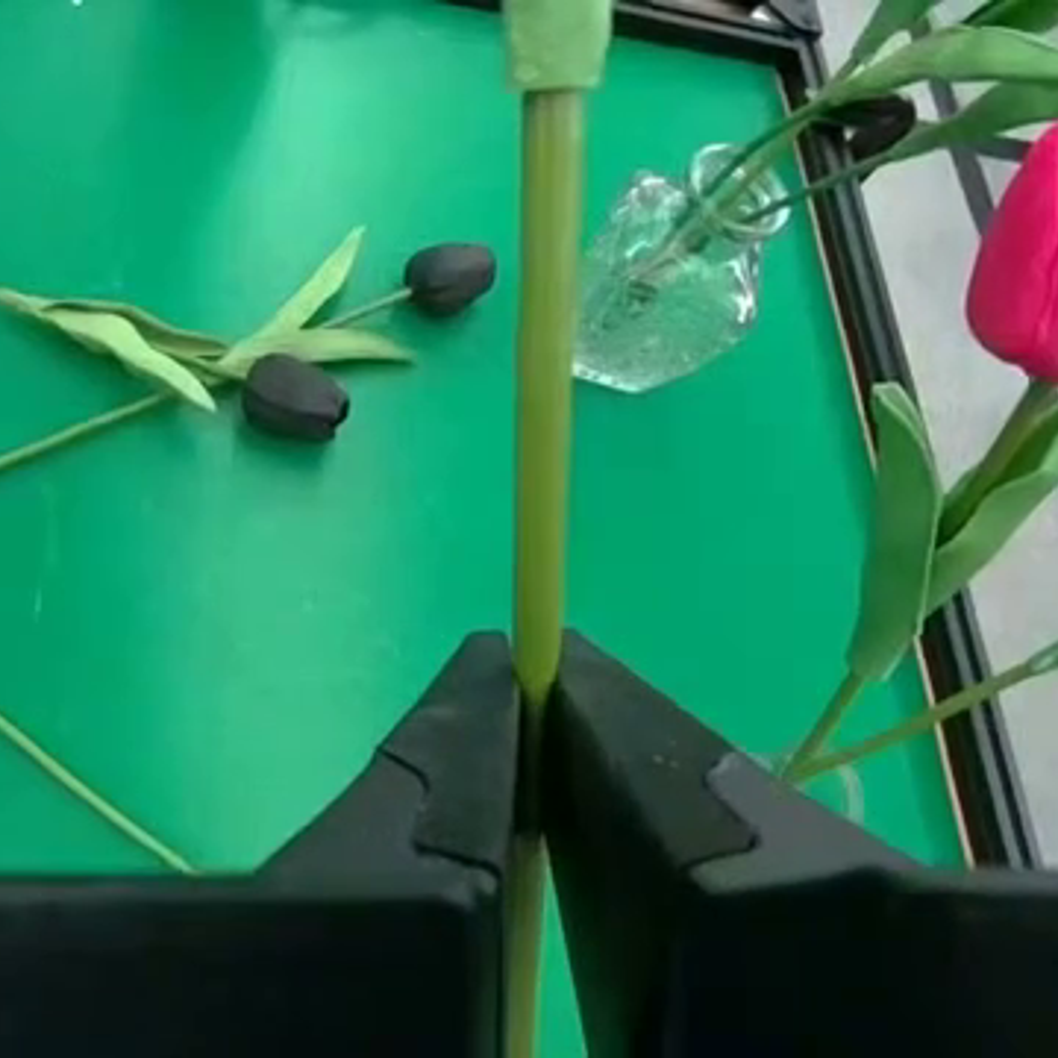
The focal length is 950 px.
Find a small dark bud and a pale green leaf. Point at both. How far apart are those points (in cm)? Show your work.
Small dark bud: pixel (295, 407), depth ~ 41.3 cm
Pale green leaf: pixel (903, 518), depth ~ 22.1 cm
Gap across the image ~ 17.3 cm
Depth gap = 41.3 - 22.1 = 19.2 cm
Total distance = sqrt(gap across the image**2 + depth gap**2) = sqrt(17.3**2 + 19.2**2) = 25.8 cm
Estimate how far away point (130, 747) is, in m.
0.375
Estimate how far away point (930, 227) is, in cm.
183.4
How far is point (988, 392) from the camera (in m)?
1.707
